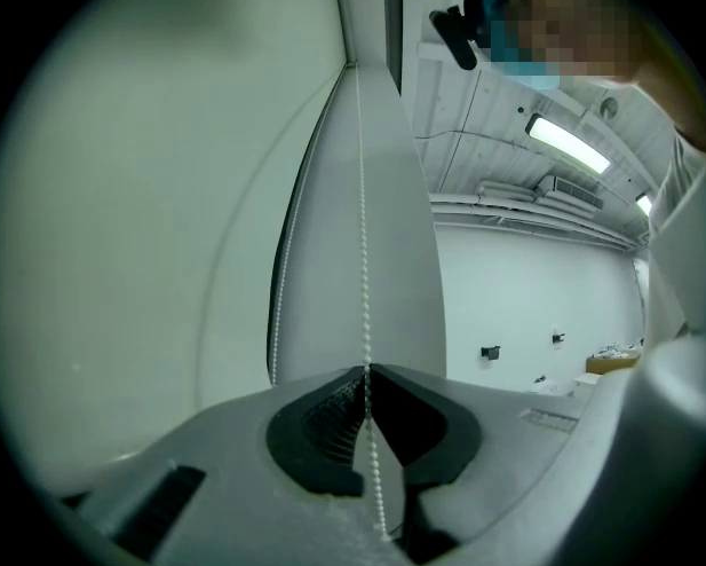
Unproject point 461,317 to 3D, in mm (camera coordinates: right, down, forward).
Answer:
(1081, 347, 1524)

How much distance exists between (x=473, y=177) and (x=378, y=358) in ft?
6.903

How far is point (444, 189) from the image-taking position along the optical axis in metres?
1.665

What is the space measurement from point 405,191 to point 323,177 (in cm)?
15.5

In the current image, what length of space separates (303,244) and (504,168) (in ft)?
7.056

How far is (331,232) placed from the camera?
0.846ft

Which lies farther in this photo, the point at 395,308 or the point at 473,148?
the point at 473,148

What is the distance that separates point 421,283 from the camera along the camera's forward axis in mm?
217

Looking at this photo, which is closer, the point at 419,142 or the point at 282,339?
the point at 282,339

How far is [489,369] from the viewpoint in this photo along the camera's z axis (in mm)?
1342

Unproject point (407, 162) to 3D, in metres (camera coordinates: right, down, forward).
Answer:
(0.102, -0.229, 0.279)

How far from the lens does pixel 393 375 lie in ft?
0.290

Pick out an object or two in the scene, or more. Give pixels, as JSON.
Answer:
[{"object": "bead chain", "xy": [362, 222]}]

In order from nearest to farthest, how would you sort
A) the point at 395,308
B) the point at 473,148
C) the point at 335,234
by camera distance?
the point at 395,308 < the point at 335,234 < the point at 473,148

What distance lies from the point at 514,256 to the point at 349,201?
91.94 inches

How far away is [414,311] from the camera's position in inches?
8.24

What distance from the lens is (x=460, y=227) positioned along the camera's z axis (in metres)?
1.752

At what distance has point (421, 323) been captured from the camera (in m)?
0.204
